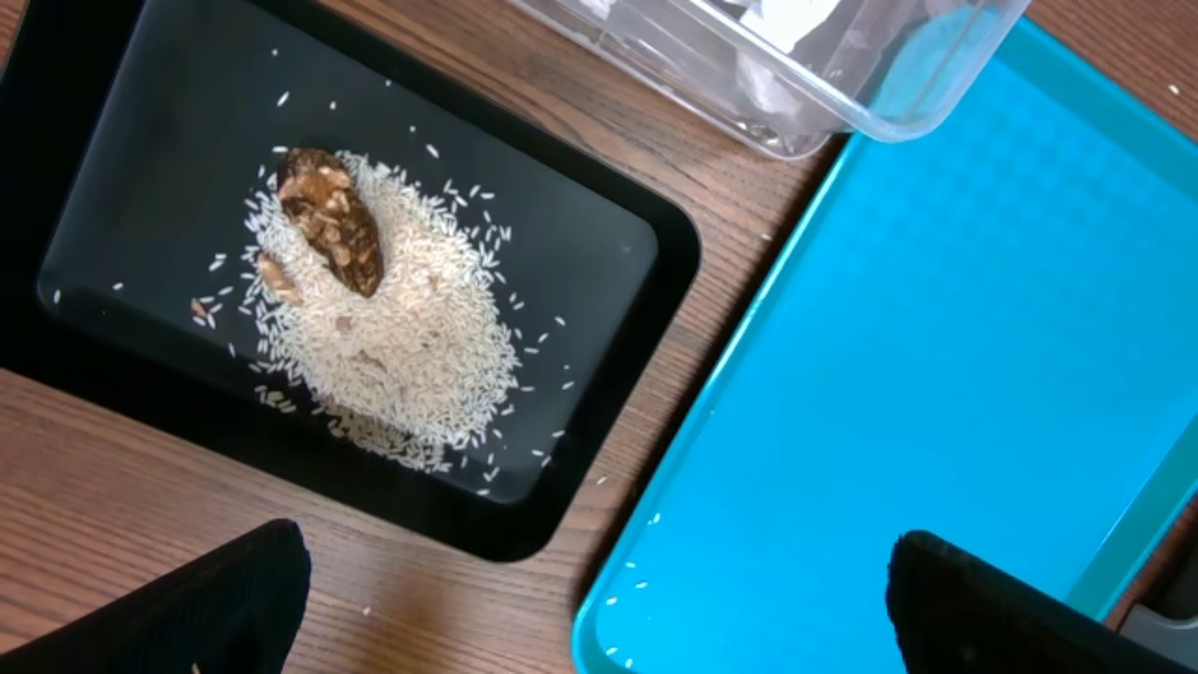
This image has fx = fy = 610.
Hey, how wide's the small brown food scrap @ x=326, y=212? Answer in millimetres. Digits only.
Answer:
27
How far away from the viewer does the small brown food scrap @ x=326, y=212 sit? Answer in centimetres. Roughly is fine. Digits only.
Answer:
26
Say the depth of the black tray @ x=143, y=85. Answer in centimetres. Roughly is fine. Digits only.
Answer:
26
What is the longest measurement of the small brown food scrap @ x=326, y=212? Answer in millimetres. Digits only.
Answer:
67
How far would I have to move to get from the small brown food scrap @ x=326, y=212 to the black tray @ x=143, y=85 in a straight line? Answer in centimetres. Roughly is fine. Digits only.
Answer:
10
